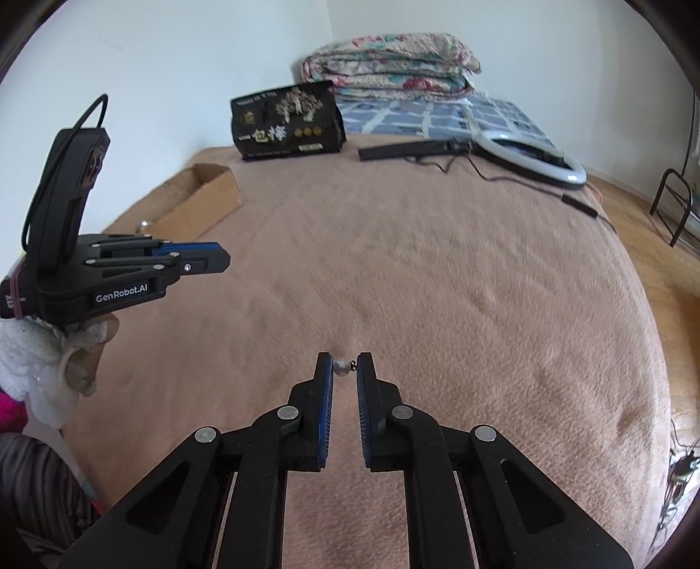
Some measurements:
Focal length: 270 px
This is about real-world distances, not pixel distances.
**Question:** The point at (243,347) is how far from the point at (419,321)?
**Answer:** 14.7 cm.

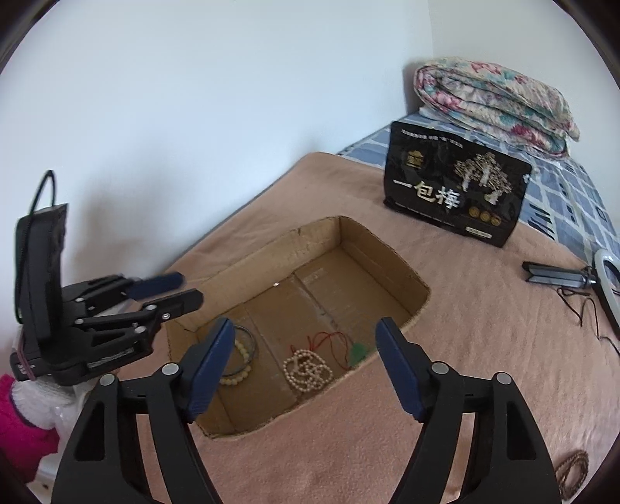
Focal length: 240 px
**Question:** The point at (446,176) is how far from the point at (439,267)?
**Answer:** 13.7 cm.

